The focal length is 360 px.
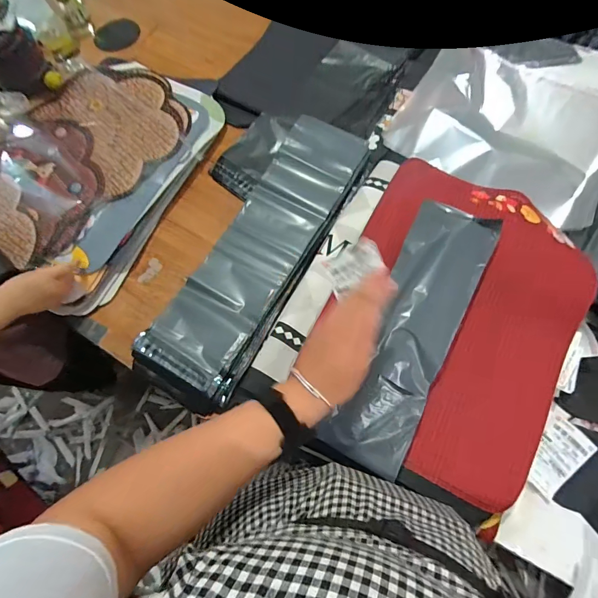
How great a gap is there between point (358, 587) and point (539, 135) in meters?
1.05

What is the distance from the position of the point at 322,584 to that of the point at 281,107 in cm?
91.2

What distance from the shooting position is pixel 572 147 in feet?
2.82

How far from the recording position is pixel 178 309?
679mm

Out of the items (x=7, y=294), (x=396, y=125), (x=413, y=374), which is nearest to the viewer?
(x=413, y=374)

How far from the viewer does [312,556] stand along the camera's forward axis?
0.686ft

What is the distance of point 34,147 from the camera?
29.87 inches

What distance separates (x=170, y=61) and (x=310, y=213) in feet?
2.12

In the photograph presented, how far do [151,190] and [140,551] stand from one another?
0.64 metres

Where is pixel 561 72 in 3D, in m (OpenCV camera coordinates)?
(0.703, -0.610, 0.966)

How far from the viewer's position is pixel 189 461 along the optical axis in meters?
0.36

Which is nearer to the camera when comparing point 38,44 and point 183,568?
point 183,568

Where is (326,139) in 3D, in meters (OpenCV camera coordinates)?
(0.059, -0.347, 0.781)

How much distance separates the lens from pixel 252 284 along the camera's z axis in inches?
27.40

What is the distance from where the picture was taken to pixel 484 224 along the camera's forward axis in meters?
0.63

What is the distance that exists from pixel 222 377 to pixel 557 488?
60.2cm

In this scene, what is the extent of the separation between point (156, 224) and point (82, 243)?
0.485 ft

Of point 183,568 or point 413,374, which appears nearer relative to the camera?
point 183,568

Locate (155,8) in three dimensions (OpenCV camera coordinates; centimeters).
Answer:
(-41.9, -85.0, 104.7)

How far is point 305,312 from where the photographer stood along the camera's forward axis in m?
0.63

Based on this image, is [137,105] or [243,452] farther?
[137,105]

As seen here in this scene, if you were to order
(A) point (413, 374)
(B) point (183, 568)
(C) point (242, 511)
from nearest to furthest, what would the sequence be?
(B) point (183, 568)
(C) point (242, 511)
(A) point (413, 374)

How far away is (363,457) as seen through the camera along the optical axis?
0.51m
